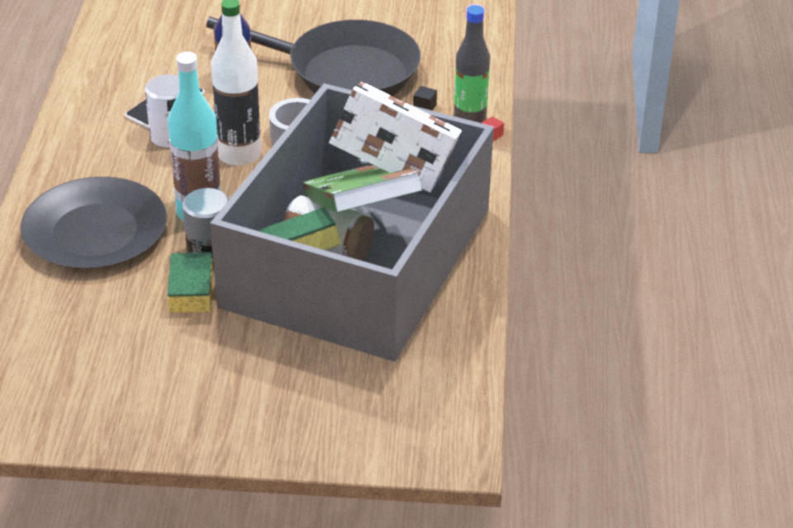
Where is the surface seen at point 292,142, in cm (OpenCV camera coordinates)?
(-16.6, -19.5, 263.5)

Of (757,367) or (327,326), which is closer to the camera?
(327,326)

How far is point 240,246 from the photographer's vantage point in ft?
8.032

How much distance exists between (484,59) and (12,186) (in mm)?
830

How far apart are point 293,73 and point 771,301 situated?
1341 mm

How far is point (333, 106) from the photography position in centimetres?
273.3

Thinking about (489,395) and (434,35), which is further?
(434,35)

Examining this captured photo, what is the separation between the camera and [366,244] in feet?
8.600

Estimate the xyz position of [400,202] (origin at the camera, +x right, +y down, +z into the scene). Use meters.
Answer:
(0.006, -0.103, 2.755)

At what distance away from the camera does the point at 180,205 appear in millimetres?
2697

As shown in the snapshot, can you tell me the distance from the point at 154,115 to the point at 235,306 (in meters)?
0.462

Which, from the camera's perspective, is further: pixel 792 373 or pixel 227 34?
pixel 792 373

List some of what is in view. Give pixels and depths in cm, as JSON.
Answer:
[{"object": "book", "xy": [360, 187], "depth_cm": 247.7}, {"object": "bottle", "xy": [472, 70], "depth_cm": 283.5}]

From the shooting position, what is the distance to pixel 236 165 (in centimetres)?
283.2

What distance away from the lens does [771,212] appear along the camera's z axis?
4.009 meters

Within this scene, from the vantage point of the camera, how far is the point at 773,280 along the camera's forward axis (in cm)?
381.8

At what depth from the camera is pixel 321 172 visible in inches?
110.06

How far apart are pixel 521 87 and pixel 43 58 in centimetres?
130.0
